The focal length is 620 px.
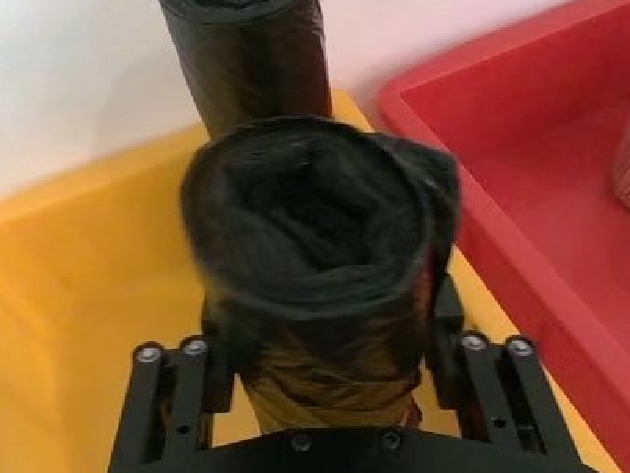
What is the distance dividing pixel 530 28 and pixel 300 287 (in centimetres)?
23.2

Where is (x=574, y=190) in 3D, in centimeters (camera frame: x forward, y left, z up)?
(31.2, -13.1, 2.3)

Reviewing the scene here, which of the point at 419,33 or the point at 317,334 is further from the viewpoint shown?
the point at 419,33

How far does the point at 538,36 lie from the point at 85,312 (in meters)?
0.251

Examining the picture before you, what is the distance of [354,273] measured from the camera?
11.0cm

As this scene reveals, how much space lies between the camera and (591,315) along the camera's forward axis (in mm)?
193

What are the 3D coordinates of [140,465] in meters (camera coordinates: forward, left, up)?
(0.122, 0.035, -0.046)

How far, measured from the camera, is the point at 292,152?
0.121 meters

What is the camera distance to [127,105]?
25.3 cm

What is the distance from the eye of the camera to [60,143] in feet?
0.831

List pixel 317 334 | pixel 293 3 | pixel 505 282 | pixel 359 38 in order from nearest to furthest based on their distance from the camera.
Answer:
1. pixel 317 334
2. pixel 293 3
3. pixel 505 282
4. pixel 359 38

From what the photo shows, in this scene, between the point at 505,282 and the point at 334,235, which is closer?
the point at 334,235

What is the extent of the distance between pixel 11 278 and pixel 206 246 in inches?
7.59

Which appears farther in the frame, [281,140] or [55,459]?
[55,459]

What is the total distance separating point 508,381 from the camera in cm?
14.6

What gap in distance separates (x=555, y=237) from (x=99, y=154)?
214 millimetres

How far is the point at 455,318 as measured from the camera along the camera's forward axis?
6.20 inches

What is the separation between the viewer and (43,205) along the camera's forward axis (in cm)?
25.9

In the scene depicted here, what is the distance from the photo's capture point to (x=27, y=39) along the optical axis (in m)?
0.216

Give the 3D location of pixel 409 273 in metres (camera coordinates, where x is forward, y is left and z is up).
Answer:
(0.109, -0.017, -0.007)

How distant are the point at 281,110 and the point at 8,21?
107 mm

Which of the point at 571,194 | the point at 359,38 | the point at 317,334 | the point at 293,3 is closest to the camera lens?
the point at 317,334

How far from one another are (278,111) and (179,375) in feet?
0.260
